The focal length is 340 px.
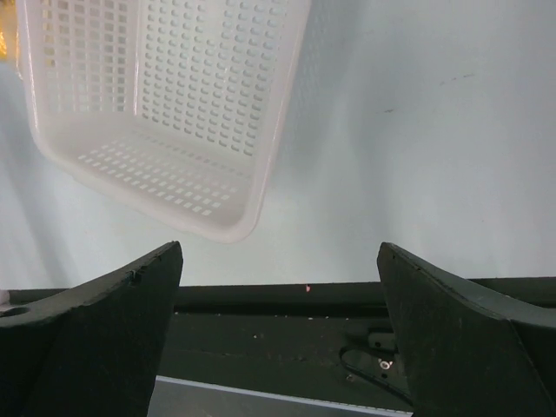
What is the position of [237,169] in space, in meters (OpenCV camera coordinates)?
(-0.041, -0.041, 0.361)

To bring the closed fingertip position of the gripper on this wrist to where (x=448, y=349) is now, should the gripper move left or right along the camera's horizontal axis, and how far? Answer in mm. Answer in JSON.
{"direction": "right", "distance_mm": 46}

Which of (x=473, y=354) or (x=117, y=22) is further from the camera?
(x=117, y=22)

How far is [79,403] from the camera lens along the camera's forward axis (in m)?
0.077

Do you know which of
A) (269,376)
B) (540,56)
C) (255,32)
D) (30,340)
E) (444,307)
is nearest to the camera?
(30,340)

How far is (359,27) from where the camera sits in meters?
0.286

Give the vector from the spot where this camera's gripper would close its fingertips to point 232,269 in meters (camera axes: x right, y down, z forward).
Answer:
(-0.056, 0.061, 0.288)

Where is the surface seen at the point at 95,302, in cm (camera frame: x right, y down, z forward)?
(-4.5, 2.3, 8.4)

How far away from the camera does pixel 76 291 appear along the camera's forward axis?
0.093 m

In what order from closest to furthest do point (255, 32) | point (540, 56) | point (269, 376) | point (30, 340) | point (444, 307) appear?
1. point (30, 340)
2. point (444, 307)
3. point (540, 56)
4. point (255, 32)
5. point (269, 376)

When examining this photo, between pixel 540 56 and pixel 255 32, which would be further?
pixel 255 32

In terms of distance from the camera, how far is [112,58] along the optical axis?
36.4 centimetres

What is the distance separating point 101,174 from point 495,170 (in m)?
0.357

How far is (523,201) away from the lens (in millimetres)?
276

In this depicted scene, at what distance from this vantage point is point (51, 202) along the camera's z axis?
55.0 cm

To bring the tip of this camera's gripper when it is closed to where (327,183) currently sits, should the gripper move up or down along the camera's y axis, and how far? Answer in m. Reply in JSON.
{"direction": "up", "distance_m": 0.043}

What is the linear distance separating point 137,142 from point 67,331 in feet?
1.119

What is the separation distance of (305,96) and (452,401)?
28.5 centimetres

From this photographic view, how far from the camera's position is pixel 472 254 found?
0.304m

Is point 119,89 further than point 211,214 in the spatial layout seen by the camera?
Yes

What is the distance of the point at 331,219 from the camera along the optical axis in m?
0.359

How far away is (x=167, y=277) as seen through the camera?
0.132m

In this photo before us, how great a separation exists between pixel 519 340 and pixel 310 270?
33.3cm

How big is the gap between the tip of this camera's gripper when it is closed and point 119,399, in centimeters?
7.9

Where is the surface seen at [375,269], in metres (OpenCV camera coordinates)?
(0.104, 0.064, 0.356)

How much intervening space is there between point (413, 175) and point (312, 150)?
0.099 meters

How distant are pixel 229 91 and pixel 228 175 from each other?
87 millimetres
